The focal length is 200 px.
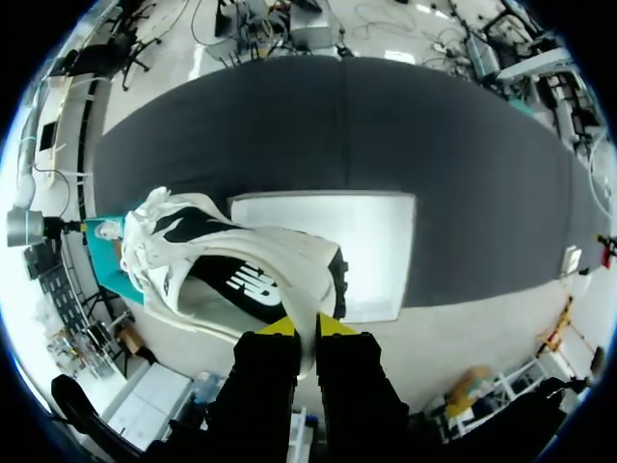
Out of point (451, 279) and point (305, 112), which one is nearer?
point (305, 112)

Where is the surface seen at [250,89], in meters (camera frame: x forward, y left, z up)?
(0.411, 0.153, 0.383)

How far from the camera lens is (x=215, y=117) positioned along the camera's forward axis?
0.440 meters

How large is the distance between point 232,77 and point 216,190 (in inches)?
12.92

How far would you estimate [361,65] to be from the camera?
0.366 m

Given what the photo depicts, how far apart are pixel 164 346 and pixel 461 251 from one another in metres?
3.228

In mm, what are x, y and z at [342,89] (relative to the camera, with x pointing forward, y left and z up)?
(393, -81, 356)

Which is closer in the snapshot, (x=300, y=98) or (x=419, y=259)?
(x=300, y=98)

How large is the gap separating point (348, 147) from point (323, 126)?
7.6cm

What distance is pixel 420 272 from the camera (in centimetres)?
49.4

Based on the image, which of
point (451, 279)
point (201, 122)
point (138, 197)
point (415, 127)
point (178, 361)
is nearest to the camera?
point (415, 127)

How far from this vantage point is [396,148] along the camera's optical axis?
1.374 feet

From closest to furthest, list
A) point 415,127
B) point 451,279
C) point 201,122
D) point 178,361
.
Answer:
point 415,127, point 201,122, point 451,279, point 178,361

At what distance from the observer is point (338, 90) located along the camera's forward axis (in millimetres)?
395

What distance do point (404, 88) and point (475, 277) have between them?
0.590 metres

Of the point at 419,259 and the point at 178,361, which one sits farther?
the point at 178,361

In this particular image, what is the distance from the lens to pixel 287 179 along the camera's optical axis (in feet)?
1.544

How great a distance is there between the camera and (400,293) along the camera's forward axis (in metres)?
0.420

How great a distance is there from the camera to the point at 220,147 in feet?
1.517

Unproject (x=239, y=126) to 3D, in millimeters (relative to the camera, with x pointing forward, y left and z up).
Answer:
(443, 177, 280)

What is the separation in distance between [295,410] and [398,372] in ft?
5.060

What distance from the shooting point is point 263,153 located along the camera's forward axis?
458 mm

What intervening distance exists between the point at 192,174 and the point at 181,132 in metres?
0.142
